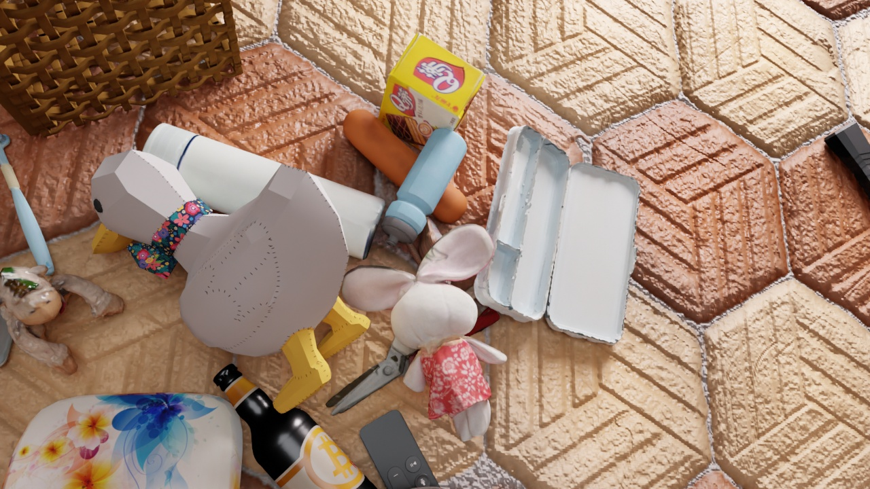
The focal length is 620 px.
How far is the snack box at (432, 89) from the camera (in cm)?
65.5
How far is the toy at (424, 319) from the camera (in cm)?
58.6
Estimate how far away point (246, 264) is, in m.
0.470
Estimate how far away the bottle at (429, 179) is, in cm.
61.5
